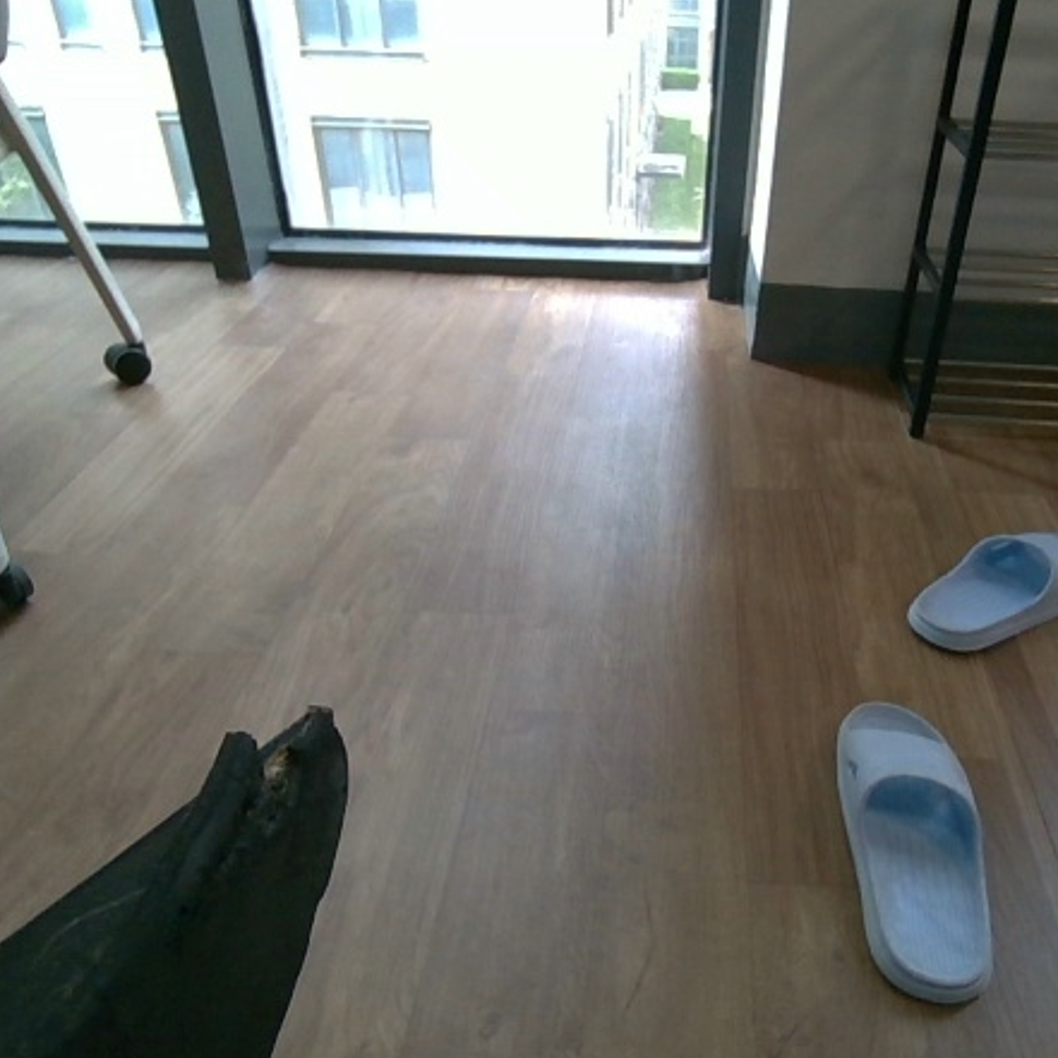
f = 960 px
How wide must the gripper open to fit around the pale blue slide at pixel (905, 790)? I'd put it at 0.093 m.
Say the depth of the pale blue slide at pixel (905, 790). The pale blue slide at pixel (905, 790) sits about 0.684 m away.
